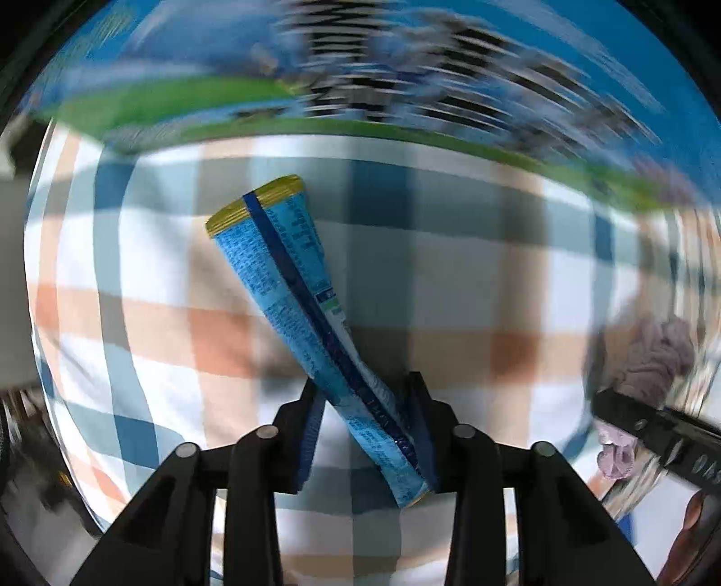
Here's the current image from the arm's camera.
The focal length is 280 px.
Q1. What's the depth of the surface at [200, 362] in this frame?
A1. The surface at [200, 362] is at a depth of 105 millimetres.

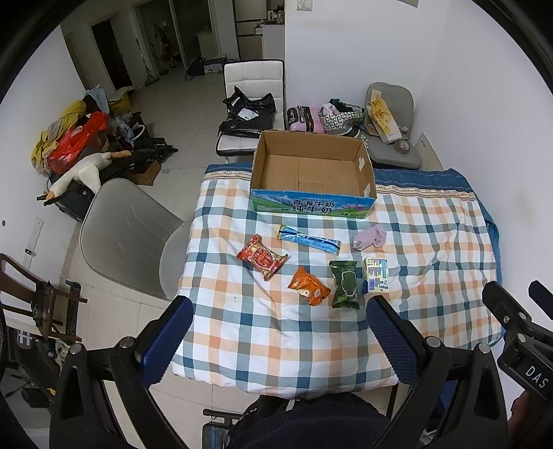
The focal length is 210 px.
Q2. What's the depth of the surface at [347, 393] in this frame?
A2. The surface at [347, 393] is at a depth of 389 millimetres.

